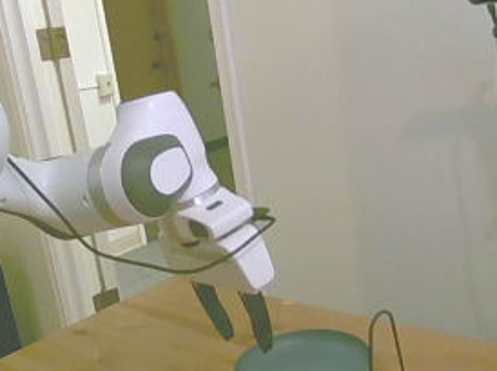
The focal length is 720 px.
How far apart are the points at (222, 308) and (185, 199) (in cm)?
19.1
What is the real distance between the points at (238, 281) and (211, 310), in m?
0.133
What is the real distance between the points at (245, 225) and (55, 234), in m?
0.218
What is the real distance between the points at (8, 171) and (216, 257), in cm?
26.3
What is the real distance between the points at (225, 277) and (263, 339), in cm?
9.8
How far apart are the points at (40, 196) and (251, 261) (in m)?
0.245
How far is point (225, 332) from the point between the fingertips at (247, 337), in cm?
4.1
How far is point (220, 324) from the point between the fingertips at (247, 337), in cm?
4.5
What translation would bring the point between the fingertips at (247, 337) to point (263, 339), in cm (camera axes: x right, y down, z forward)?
2.3, -0.7, -4.5
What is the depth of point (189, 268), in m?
0.939
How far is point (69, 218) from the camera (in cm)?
79.3
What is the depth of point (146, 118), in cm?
80.4
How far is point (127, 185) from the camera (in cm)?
74.5
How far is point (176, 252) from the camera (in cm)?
95.1
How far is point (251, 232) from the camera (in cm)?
83.8
